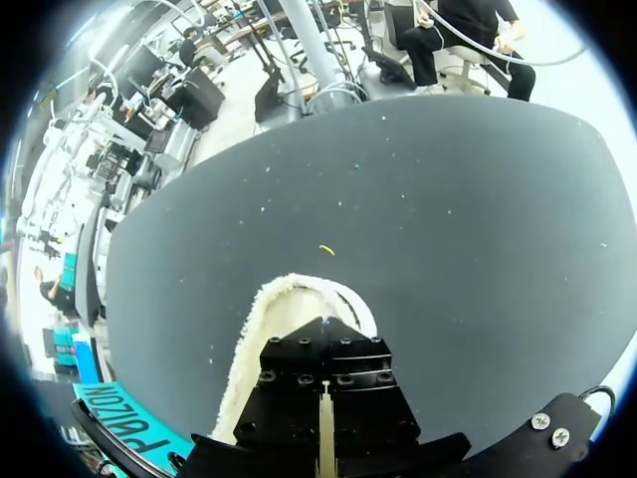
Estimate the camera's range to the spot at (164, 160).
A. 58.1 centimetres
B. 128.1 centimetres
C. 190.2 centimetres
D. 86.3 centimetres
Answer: B.
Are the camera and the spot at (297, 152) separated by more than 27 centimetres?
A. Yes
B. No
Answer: B.
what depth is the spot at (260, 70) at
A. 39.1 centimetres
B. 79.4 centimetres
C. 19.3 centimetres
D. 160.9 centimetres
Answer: D.
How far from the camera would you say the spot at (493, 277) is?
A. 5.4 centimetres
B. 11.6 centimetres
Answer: B.
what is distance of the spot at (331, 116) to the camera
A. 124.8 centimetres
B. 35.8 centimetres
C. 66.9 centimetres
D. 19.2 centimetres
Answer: D.
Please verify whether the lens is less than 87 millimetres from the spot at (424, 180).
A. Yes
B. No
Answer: B.
